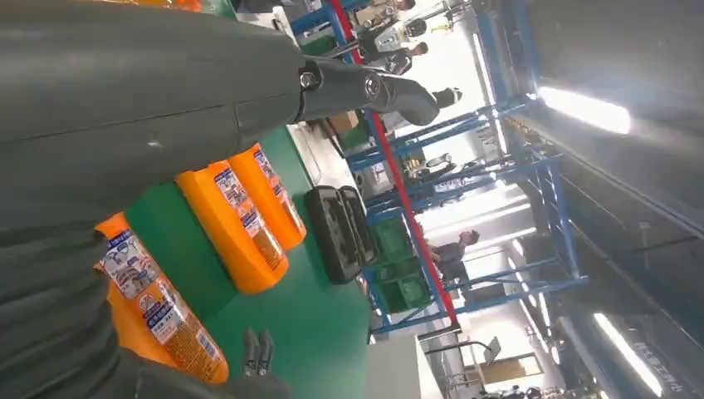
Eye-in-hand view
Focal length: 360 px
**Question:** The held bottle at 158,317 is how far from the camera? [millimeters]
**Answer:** Roughly 304mm.

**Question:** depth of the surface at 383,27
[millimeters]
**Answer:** Roughly 3212mm.

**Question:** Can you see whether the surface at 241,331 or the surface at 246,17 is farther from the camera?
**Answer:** The surface at 246,17.

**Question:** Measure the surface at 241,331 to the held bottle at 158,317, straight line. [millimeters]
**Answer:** Roughly 210mm.

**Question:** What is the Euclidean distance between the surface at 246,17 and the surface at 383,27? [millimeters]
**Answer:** Roughly 2612mm.

